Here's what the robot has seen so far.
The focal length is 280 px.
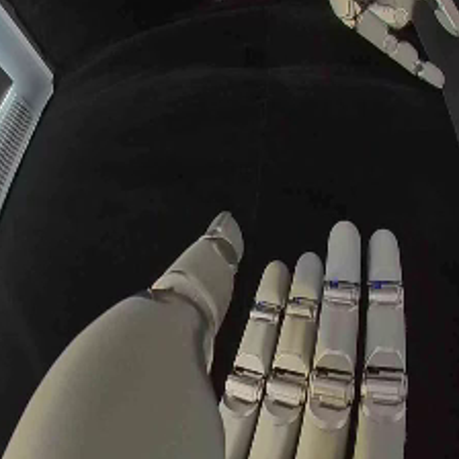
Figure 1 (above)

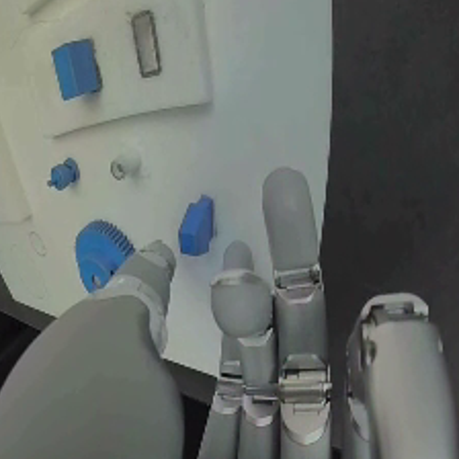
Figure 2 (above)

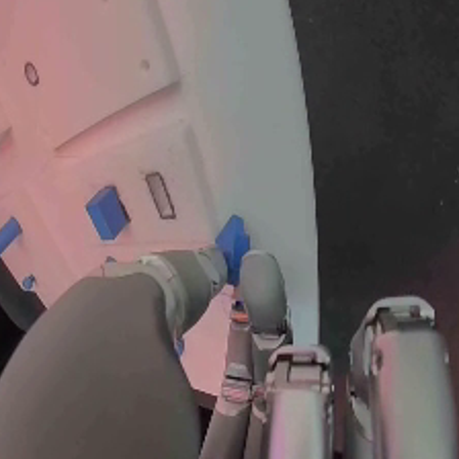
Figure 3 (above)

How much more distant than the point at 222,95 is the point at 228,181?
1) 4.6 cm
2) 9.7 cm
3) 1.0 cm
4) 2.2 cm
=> 4
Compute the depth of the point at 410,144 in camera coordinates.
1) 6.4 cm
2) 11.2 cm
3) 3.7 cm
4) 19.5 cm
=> 2
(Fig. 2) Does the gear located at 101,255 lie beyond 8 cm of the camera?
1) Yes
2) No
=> 1
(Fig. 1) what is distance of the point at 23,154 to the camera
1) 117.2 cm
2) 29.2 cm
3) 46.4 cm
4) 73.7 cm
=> 1
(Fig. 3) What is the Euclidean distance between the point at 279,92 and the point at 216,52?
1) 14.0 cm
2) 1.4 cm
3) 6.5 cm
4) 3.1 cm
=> 4
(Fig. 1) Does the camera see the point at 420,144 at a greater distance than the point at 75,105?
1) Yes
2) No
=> 2
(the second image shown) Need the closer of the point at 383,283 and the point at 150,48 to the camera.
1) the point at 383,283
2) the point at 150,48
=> 2
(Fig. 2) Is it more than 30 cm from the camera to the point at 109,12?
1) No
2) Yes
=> 1
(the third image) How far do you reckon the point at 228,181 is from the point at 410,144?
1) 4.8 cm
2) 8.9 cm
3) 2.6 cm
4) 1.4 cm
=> 2
